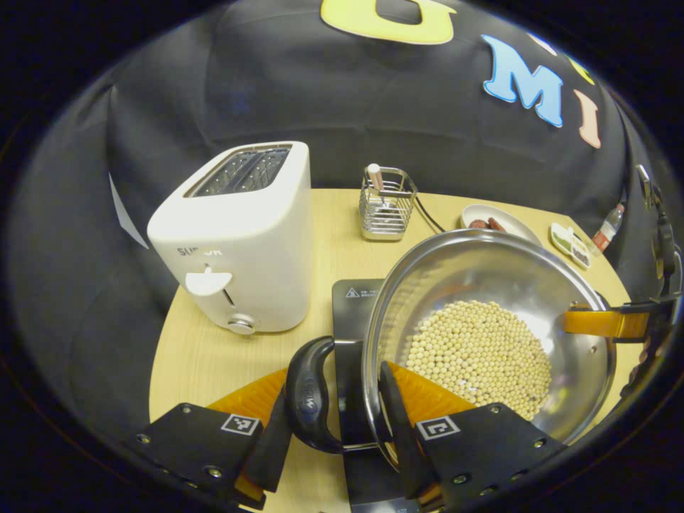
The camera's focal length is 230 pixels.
camera to the point at [461, 311] distance pls
Give it in millimetres. A rough figure will do. Write numbers in words.

Two hundred ten millimetres.

Depth ordering question: the pot at [490, 343] in front of the point at [476, 127] relative to the camera?

Yes.

Is the point at [355, 375] nearer the camera than the point at [363, 318], or is it the reverse?

The point at [355, 375].

Need depth of the point at [306, 158] from the camera. Give it in millimetres. A rough figure will do. Write numbers in words.

Two hundred thirty-nine millimetres.

